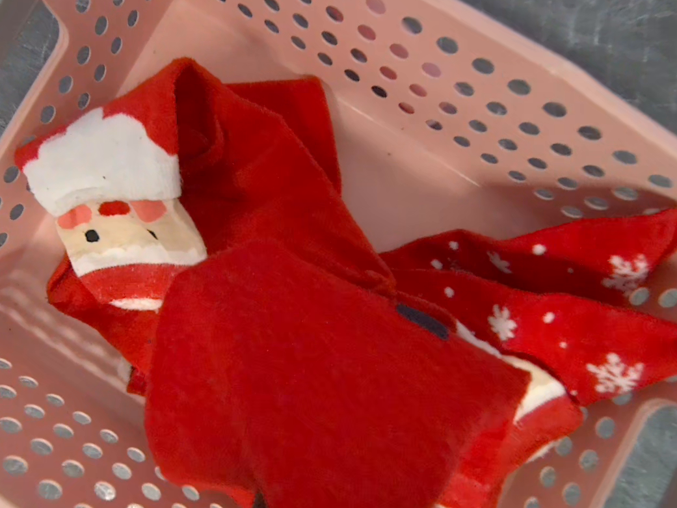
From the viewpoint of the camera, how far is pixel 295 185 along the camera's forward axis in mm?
204

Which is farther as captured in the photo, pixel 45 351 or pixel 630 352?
pixel 45 351

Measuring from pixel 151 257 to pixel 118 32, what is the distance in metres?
0.104

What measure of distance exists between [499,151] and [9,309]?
0.827 feet

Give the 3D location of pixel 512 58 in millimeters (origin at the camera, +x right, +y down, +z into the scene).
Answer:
(59, -64, 164)

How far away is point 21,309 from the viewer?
20.6 cm

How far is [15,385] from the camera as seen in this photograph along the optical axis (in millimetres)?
177

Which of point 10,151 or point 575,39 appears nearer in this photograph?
point 10,151

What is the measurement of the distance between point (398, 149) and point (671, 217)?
114 mm

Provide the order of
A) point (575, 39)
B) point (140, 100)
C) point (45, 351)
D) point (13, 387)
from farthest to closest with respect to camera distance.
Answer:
point (575, 39), point (45, 351), point (13, 387), point (140, 100)

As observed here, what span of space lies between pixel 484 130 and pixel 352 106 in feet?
0.220

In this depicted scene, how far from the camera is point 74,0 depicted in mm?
166

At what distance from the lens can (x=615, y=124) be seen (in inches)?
6.58

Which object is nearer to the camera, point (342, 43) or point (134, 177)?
point (134, 177)

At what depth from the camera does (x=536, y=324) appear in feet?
0.609

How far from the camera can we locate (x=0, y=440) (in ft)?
0.476

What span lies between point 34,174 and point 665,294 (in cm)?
27.5

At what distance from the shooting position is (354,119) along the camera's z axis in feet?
0.768

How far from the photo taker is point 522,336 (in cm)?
18.8

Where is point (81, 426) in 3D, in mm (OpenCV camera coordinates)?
(-116, 73, 183)

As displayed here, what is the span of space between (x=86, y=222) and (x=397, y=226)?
0.496ft

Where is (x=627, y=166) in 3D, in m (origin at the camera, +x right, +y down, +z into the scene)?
(0.106, -0.030, 0.181)

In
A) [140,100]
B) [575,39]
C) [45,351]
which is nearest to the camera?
[140,100]
